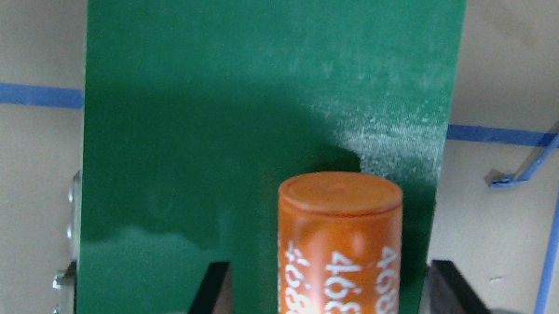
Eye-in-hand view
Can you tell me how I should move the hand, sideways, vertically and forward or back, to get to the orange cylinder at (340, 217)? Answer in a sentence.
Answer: The hand-frame displacement from the fingertips to the orange cylinder is 0.0 inches to the right, 1.1 inches up and 0.6 inches back.
